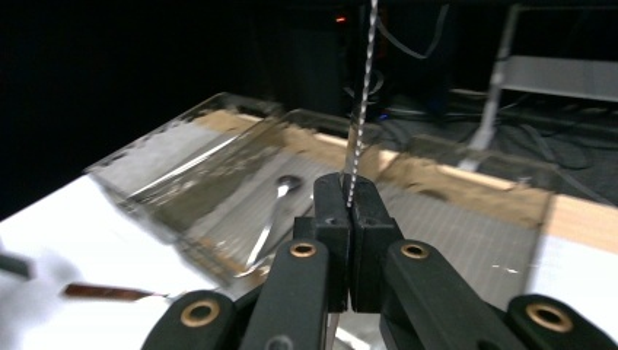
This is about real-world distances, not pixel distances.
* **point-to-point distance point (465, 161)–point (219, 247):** 0.31m
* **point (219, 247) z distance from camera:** 0.39m
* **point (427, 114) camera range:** 1.65m
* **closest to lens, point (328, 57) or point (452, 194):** point (452, 194)
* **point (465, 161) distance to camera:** 0.37m
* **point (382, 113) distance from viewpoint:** 1.83m
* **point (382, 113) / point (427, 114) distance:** 0.27m
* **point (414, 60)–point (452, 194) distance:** 1.33m
